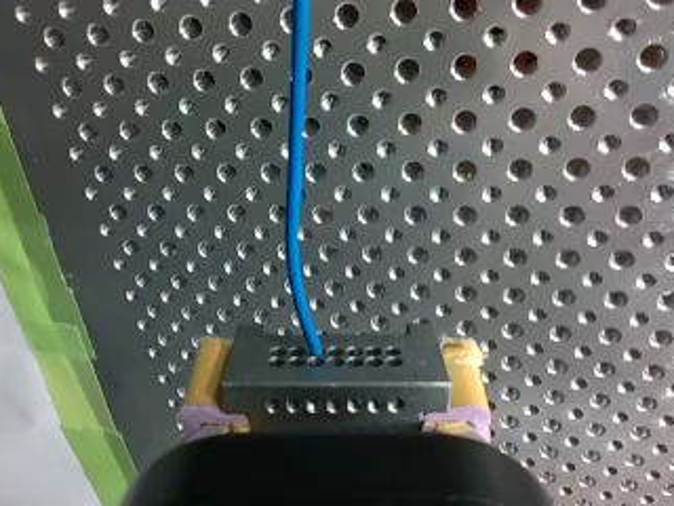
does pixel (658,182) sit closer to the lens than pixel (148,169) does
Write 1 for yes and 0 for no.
1

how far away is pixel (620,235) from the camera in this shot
approximately 25.0 cm

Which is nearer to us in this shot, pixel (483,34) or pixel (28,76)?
pixel (483,34)

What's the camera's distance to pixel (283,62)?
approximately 24.1 cm

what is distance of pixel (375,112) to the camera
approximately 24.4 cm

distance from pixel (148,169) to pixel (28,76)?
approximately 6.1 cm

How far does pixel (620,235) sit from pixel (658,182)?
approximately 2.5 cm

